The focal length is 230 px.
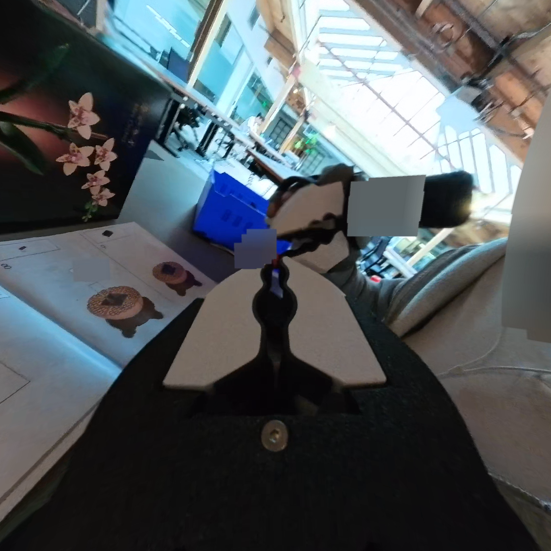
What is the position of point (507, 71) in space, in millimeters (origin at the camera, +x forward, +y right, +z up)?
(2570, 2583, 2267)

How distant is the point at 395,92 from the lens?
4.384 metres

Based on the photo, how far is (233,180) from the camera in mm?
585

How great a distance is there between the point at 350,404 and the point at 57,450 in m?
0.183

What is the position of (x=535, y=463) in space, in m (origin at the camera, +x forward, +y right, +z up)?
(0.164, 0.185, -0.134)

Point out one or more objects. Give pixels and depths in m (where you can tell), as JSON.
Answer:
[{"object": "glossy open instruction booklet", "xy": [59, 285], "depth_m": 0.217}, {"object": "small dark-red brick", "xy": [275, 260]}]

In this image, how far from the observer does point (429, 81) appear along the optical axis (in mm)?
3050

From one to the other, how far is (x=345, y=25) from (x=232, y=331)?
6307 mm

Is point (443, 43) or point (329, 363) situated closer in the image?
point (329, 363)

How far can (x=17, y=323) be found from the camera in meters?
0.170

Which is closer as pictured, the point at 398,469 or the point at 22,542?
the point at 398,469

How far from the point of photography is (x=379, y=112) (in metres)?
4.861

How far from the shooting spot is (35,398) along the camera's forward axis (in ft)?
0.485

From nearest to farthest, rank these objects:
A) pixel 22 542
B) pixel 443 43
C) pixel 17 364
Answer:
pixel 22 542
pixel 17 364
pixel 443 43

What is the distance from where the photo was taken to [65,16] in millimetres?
162

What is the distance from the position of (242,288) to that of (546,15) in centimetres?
387.8

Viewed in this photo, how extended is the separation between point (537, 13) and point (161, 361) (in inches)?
154.93

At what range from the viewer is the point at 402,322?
1.054 feet
